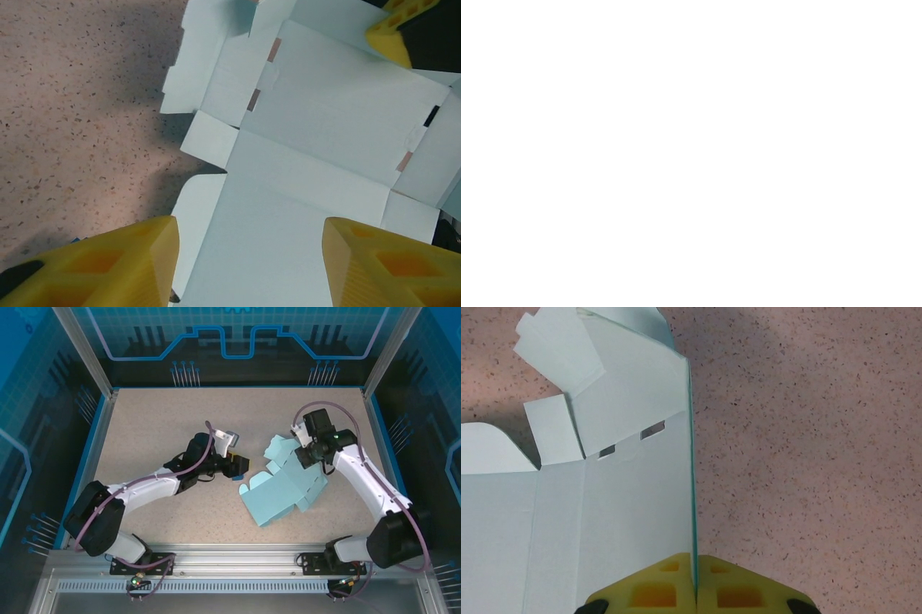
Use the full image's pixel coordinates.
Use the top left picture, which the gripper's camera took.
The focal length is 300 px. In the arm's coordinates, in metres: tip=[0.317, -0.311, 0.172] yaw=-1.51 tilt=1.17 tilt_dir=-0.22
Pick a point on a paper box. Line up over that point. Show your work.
Paper box: pixel (331, 107)
Spot straight below the gripper: (126, 284)
Gap right in the image: about 0.113 m
Gap up in the image: about 0.130 m
Image right, in the arm's axes = (cos(yaw), sin(yaw)) = (cos(-1.51), sin(-1.51)) = (0.061, -0.998)
Image up, in the arm's axes = (-sin(yaw), cos(yaw)) = (0.998, 0.061)
Move = gap right * image right + gap up * image up = 0.113 * (0.061, -0.998) + 0.130 * (0.998, 0.061) = (0.137, -0.105) m
New position = tip + move = (0.317, -0.311) + (0.137, -0.105) = (0.454, -0.416) m
Length of the move = sqrt(0.137^2 + (-0.105)^2) = 0.173 m
Lined up before the move (within 0.02 m)? 0.173 >= 0.02, so no
